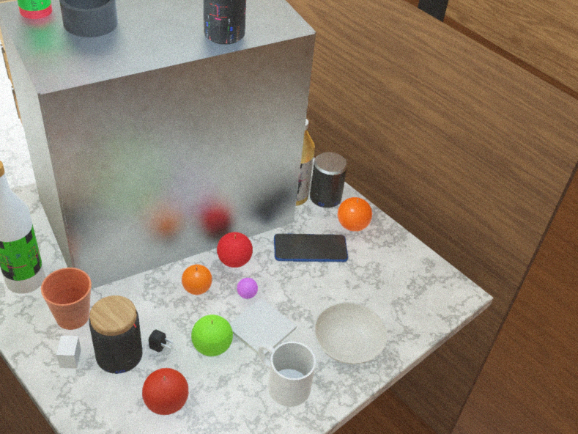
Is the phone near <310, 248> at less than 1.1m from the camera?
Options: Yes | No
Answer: No
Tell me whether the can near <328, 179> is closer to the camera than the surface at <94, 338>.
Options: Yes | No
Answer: No
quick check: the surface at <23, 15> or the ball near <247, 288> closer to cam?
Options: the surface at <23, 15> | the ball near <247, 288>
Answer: the surface at <23, 15>
